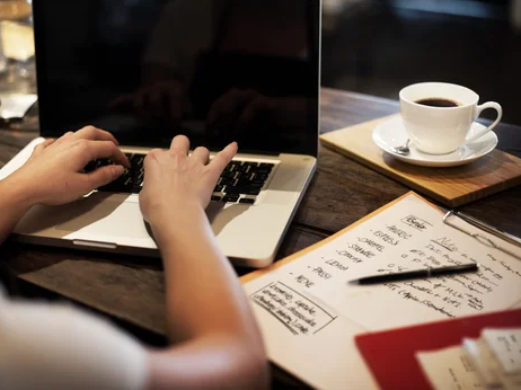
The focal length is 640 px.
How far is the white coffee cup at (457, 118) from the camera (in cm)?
100.8
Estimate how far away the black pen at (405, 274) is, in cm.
77.1
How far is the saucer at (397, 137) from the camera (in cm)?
104.1
